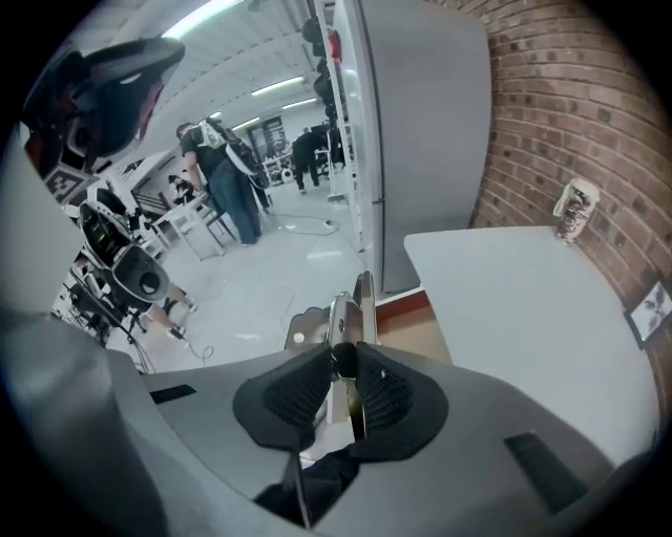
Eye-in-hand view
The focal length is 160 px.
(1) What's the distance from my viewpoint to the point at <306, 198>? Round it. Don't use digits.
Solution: two hundred fifty-nine centimetres
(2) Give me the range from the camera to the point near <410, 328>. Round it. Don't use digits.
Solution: forty-one centimetres
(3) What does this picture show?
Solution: A wide-angle view past a gripper's dark jaws shows a white tabletop by a brick-patterned wall, with people and equipment in a bright room beyond.
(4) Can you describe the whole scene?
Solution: Gripper jaws are in the foreground, with a white tabletop, a tall grey panel and a brick-patterned wall to the right. To the left, a bright room with a pale shiny floor holds people standing, desks and various equipment. Long strip lights run along the white ceiling.
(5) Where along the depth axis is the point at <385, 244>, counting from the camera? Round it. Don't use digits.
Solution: seventy-seven centimetres
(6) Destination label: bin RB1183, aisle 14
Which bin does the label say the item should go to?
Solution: The item should go to bin RB1183.
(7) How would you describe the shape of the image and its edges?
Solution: Fisheye-distorted, with dark rounded corners
